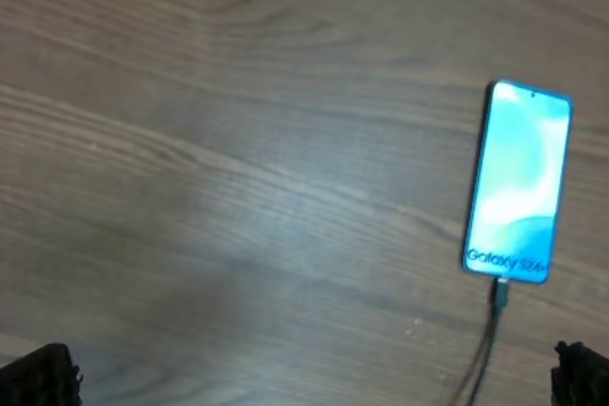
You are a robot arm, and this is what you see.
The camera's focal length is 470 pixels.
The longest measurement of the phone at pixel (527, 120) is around 15.6 cm.
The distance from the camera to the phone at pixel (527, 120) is 38.2 cm.
